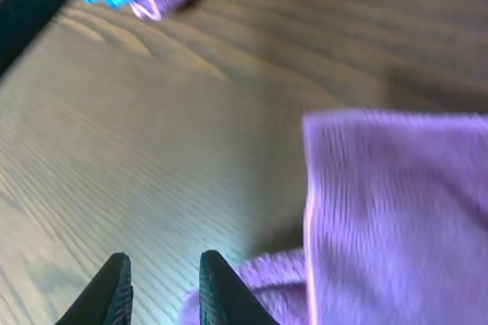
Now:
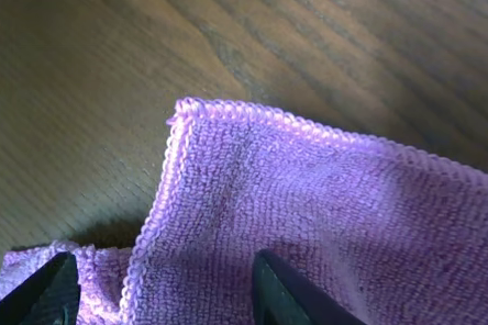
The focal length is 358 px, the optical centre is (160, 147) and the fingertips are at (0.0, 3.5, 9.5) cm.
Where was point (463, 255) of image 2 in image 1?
out of view
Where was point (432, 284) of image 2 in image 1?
out of view
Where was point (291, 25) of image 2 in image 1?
[386, 49]
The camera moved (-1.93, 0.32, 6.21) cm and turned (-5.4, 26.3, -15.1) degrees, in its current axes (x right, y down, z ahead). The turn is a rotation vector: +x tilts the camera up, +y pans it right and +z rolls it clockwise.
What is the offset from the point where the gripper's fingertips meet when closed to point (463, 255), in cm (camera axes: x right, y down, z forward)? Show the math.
Same point in image 1: out of view, so can't triangulate
Depth ≈ 11.4 cm
Right of the camera ≈ 9.8 cm
Down from the camera ≈ 3.5 cm
Offset = (right, down, depth) - fingertips = (9.8, 3.5, 11.4) - (0.0, 3.5, 9.5) = (9.8, 0.0, 1.9) cm
Is that point where the fingertips would close? no
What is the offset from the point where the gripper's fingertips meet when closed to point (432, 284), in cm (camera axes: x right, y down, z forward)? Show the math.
Same point in image 1: out of view, so can't triangulate
Depth ≈ 11.7 cm
Right of the camera ≈ 9.0 cm
Down from the camera ≈ 4.6 cm
Offset = (right, down, depth) - fingertips = (9.0, 4.6, 11.7) - (0.0, 3.5, 9.5) = (9.0, 1.1, 2.2) cm
Is that point where the fingertips would close? no
